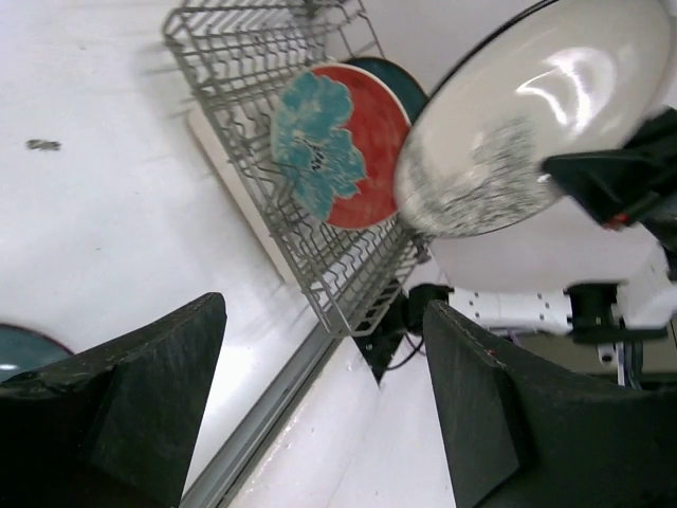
The plate at pixel x=565, y=79, relative to the gripper: left side or right side? -> right
Tell me the distance from the viewpoint to the plate at pixel x=565, y=79. Report lengths in centimetres. -> roughly 32.4 cm
